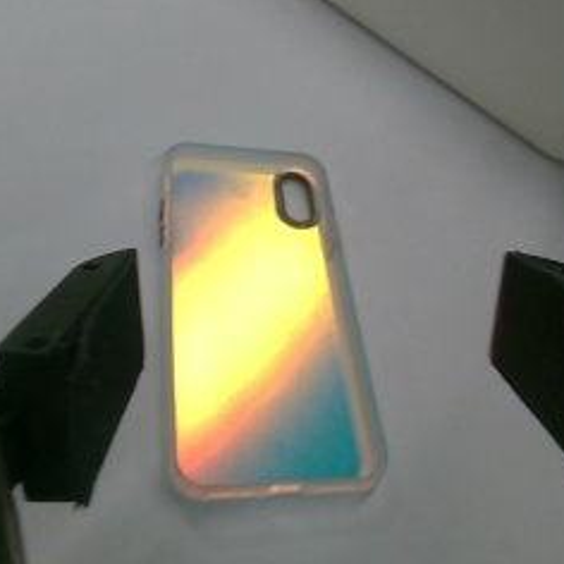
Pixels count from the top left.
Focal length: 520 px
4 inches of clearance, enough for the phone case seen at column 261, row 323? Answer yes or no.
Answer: yes
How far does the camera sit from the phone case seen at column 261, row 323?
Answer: The distance from the camera to the phone case seen at column 261, row 323 comes out to 7.9 inches.
